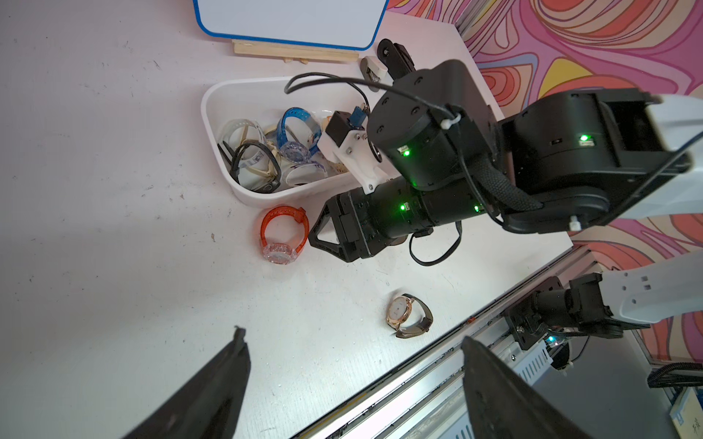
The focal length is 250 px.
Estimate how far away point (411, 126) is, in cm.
15.5
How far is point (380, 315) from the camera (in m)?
0.363
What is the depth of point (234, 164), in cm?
34.1
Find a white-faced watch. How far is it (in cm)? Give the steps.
Location: (401, 304)
Edge pixels: (395, 297), (420, 334)
Span in pixels = √((420 − 395)² + (334 − 297)²) = 45 px
Physical span ≈ 6.2 cm
Distance = focal length × physical span / span in pixels = 250 × 6.2 / 45 = 34.4 cm
